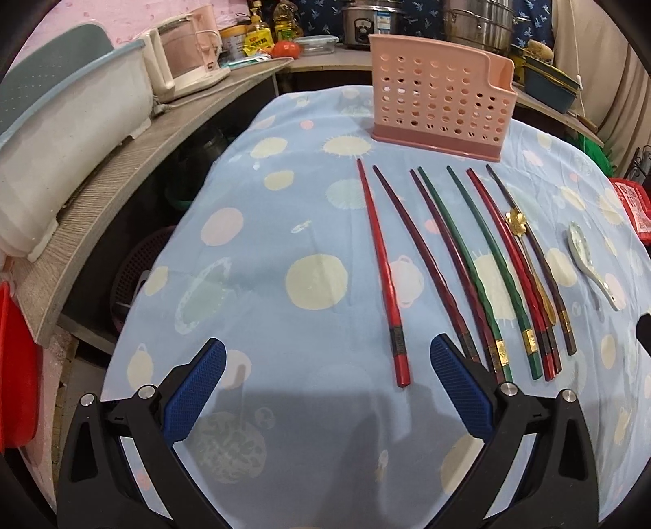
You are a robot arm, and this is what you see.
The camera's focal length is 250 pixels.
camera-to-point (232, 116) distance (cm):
56.9
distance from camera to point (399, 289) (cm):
17.8
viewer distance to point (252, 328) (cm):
16.8
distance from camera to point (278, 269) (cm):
19.6
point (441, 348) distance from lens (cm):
10.0
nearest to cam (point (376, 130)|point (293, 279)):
point (293, 279)
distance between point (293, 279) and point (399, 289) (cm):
8.0
